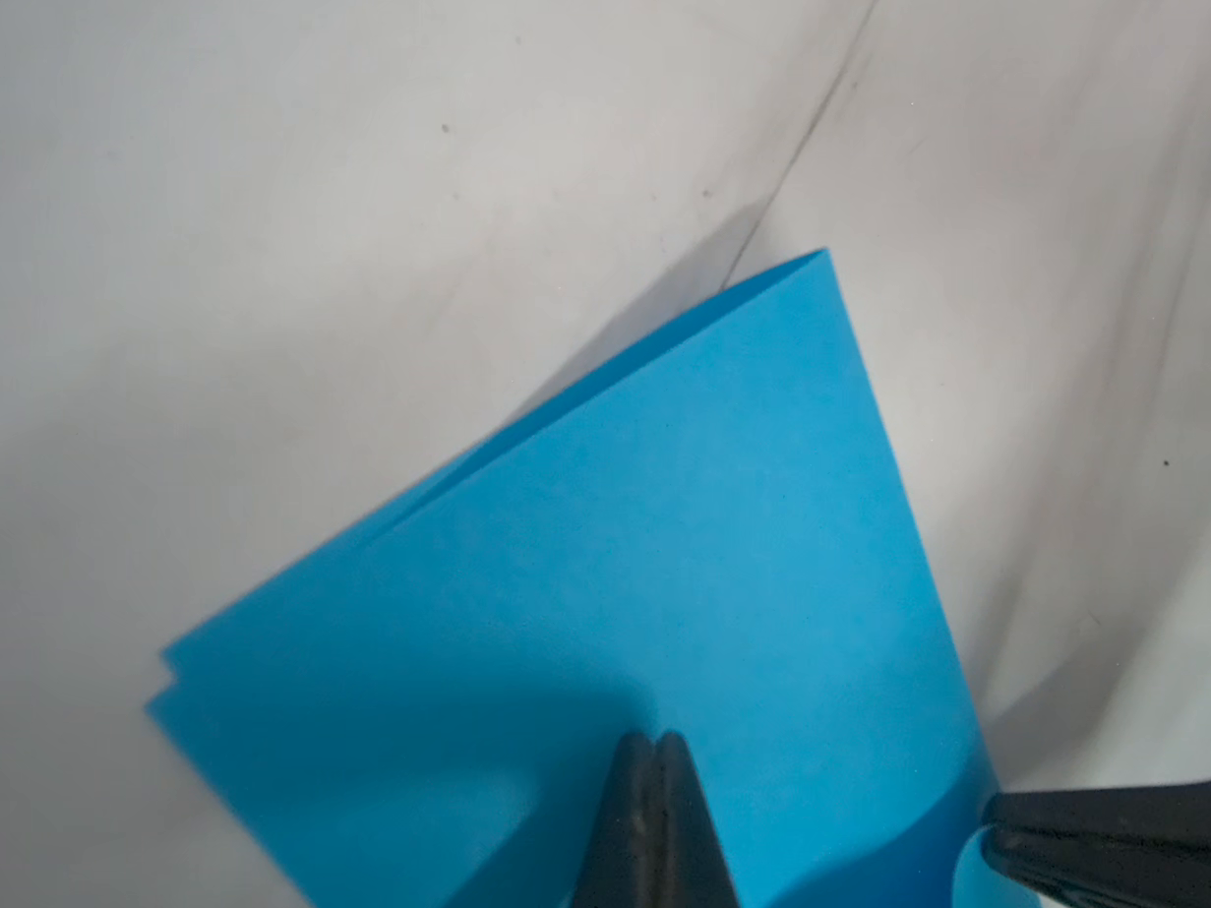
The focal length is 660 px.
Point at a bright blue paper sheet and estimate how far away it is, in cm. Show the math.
Pixel: (657, 565)
Endpoints: (284, 869), (946, 630)
Size in the image = √((946 − 284)² + (869 − 630)²) = 704 px
True size ≈ 11.0 cm
Depth = focal length × true size / size in the image = 660 × 11.0 / 704 = 10.3 cm
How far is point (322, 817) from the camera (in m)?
0.077
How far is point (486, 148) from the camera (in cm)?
8.4
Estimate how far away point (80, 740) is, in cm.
6.6
